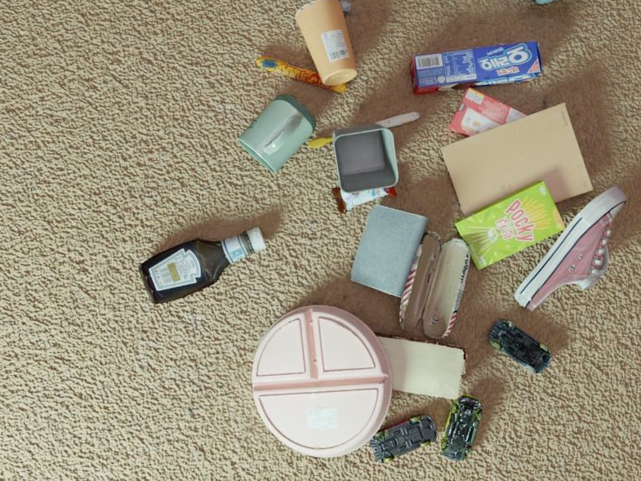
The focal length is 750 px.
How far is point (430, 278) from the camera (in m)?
1.14
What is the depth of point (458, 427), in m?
1.16
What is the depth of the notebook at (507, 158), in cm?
120.9
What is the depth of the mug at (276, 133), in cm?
116.8
